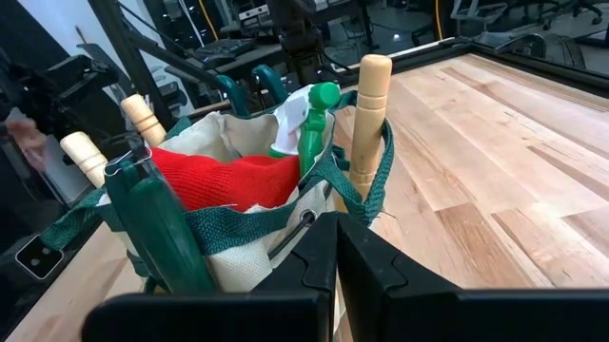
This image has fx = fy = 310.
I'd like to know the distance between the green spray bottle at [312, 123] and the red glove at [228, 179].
Taking depth into account, the green spray bottle at [312, 123] and the red glove at [228, 179] are 58 mm apart.
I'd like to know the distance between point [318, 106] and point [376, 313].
Taking depth into account, point [318, 106] and point [376, 313] are 132 mm apart.
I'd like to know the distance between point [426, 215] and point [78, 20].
Taking depth into account, point [426, 215] and point [78, 20] are 4345 mm apart.
